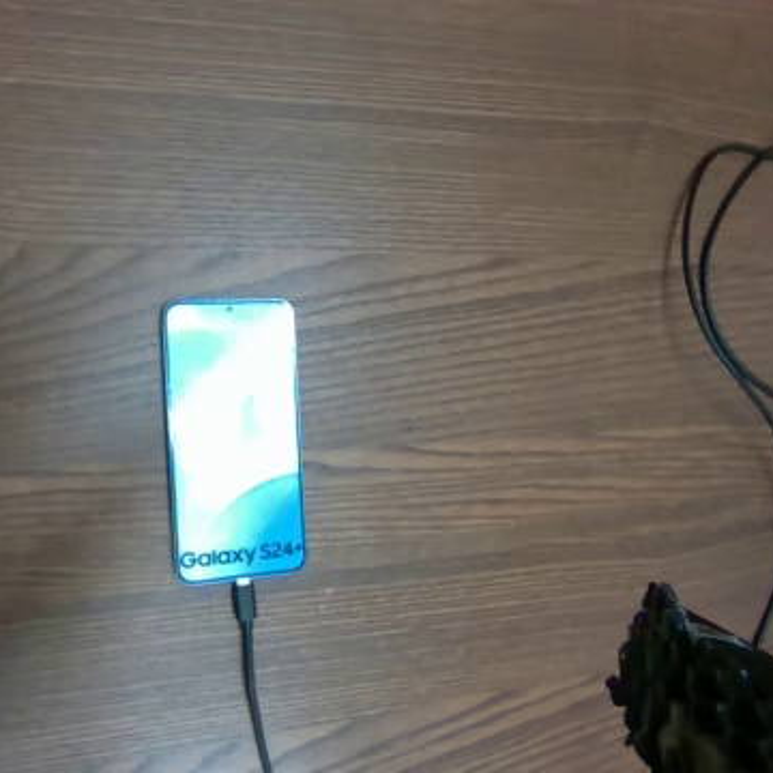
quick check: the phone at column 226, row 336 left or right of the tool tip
left
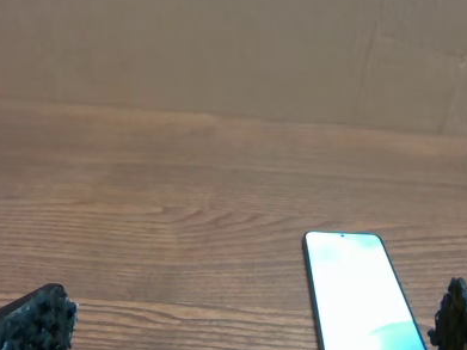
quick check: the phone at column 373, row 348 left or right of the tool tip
right
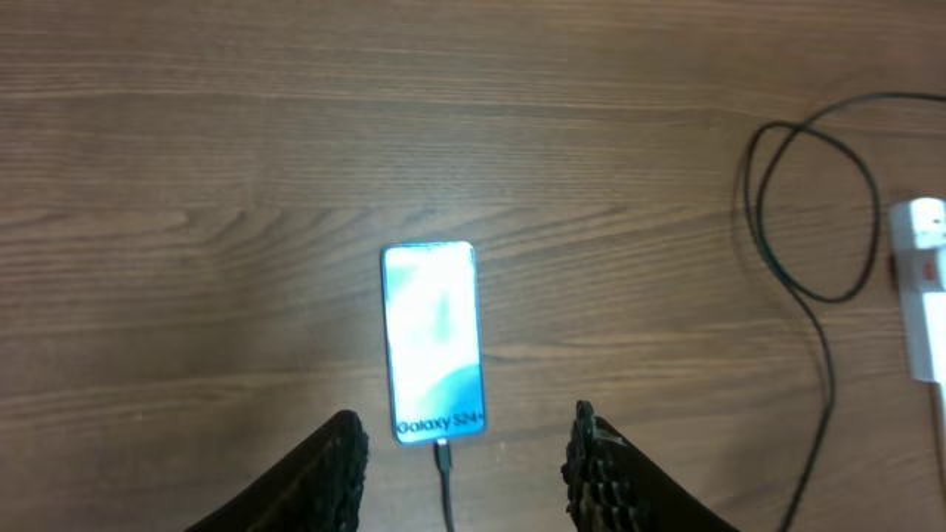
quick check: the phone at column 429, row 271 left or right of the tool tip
left
